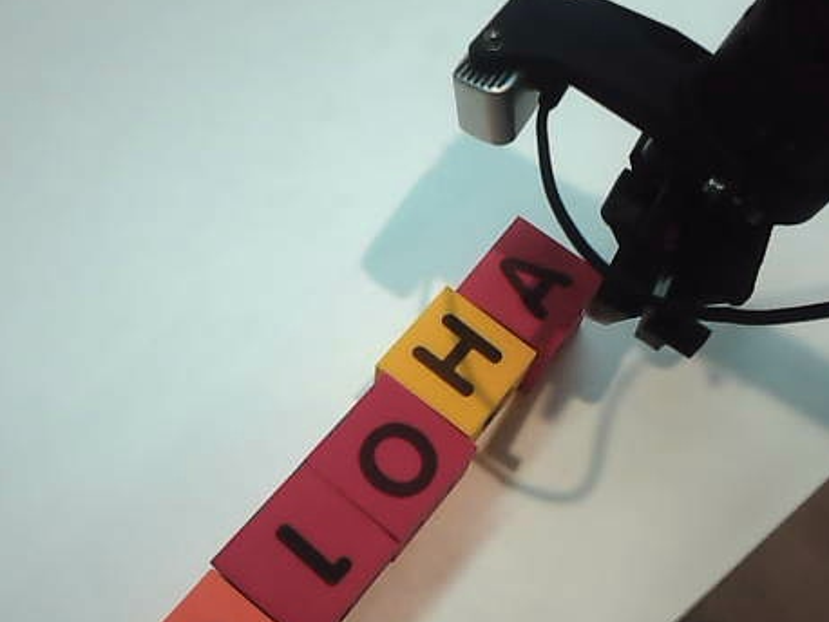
Prompt: need width of the yellow block seen at (x=457, y=358)
I need it in cm.
Response: 5.2 cm.

